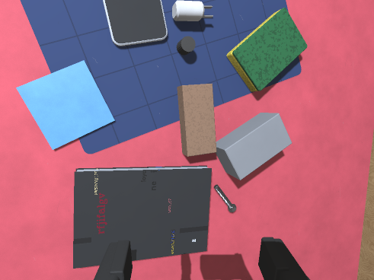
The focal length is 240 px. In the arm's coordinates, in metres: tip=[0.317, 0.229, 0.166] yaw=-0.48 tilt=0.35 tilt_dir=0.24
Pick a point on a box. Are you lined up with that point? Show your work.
Box: at (196, 119)
Where the gripper would land: (137, 157)
Gap right in the image: about 0.082 m
Gap up in the image: about 0.053 m
Image right, in the arm's axes = (cos(yaw), sin(yaw)) = (cos(-0.48), sin(-0.48)) = (0.887, -0.462)
Image up, in the arm's axes = (-sin(yaw), cos(yaw)) = (0.462, 0.887)
Move = gap right * image right + gap up * image up = 0.082 * (0.887, -0.462) + 0.053 * (0.462, 0.887) = (0.097, 0.009) m
New position = tip + move = (0.317, 0.229) + (0.097, 0.009) = (0.414, 0.238) m
Length of the move = sqrt(0.097^2 + 0.009^2) = 0.097 m
Lined up (within 0.02 m)? 0.097 >= 0.02, so no
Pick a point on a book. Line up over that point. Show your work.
Book: at (140, 211)
Where the gripper would land: (137, 157)
Gap right in the image: about -0.001 m
Gap up in the image: about -0.075 m
Image right, in the arm's axes = (cos(yaw), sin(yaw)) = (cos(-0.48), sin(-0.48)) = (0.887, -0.462)
Image up, in the arm's axes = (-sin(yaw), cos(yaw)) = (0.462, 0.887)
Move = gap right * image right + gap up * image up = -0.001 * (0.887, -0.462) + (-0.075) * (0.462, 0.887) = (-0.036, -0.066) m
New position = tip + move = (0.317, 0.229) + (-0.036, -0.066) = (0.281, 0.163) m
Length of the move = sqrt((-0.036)^2 + (-0.066)^2) = 0.075 m
Lined up before moving (within 0.02 m)? 0.075 >= 0.02, so no
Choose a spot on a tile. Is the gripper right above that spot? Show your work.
Tile: at (66, 104)
Where the gripper would land: (137, 157)
Gap right in the image: about -0.089 m
Gap up in the image: about 0.078 m
Image right, in the arm's axes = (cos(yaw), sin(yaw)) = (cos(-0.48), sin(-0.48)) = (0.887, -0.462)
Image up, in the arm's axes = (-sin(yaw), cos(yaw)) = (0.462, 0.887)
Move = gap right * image right + gap up * image up = -0.089 * (0.887, -0.462) + 0.078 * (0.462, 0.887) = (-0.043, 0.110) m
New position = tip + move = (0.317, 0.229) + (-0.043, 0.110) = (0.274, 0.339) m
Length of the move = sqrt((-0.043)^2 + 0.110^2) = 0.118 m
Lined up (within 0.02 m)? 0.118 >= 0.02, so no
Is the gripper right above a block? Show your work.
Block: at (252, 145)
Where the gripper would land: (137, 157)
Gap right in the image: about 0.160 m
Gap up in the image: about 0.015 m
Image right, in the arm's axes = (cos(yaw), sin(yaw)) = (cos(-0.48), sin(-0.48)) = (0.887, -0.462)
Image up, in the arm's axes = (-sin(yaw), cos(yaw)) = (0.462, 0.887)
Move = gap right * image right + gap up * image up = 0.160 * (0.887, -0.462) + 0.015 * (0.462, 0.887) = (0.149, -0.061) m
New position = tip + move = (0.317, 0.229) + (0.149, -0.061) = (0.466, 0.168) m
Length of the move = sqrt(0.149^2 + (-0.061)^2) = 0.161 m
Lined up (within 0.02 m)? 0.161 >= 0.02, so no
